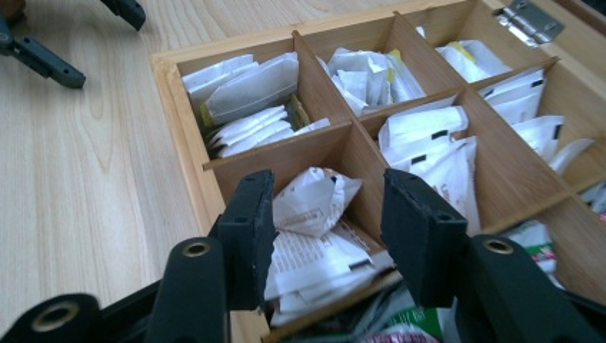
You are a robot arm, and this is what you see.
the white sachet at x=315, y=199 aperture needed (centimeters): 2.9
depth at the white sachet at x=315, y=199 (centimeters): 13.8
